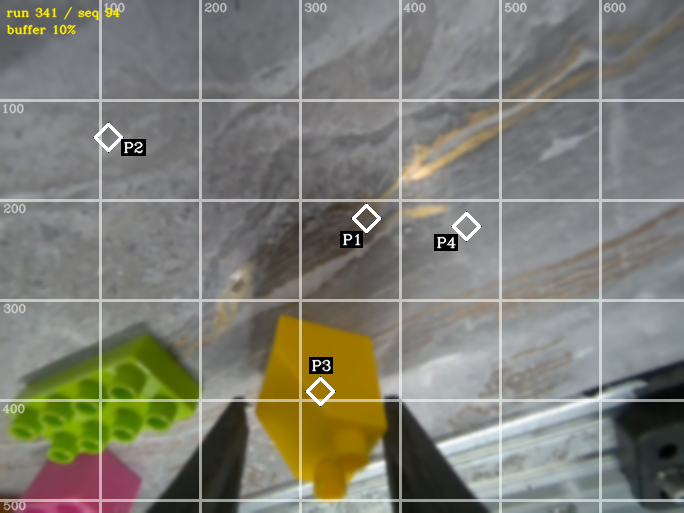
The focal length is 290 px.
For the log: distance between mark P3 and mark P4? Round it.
approx. 6cm
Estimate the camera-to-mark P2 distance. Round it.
approx. 6cm
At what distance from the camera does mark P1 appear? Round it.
approx. 8cm
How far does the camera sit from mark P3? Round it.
approx. 8cm
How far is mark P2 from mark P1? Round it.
approx. 7cm
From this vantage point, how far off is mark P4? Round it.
approx. 8cm
